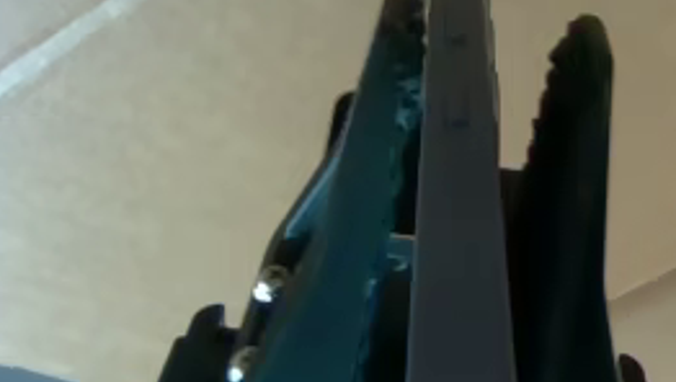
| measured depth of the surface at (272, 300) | 0.161 m |
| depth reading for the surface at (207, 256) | 0.664 m |
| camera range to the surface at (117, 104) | 0.530 m |
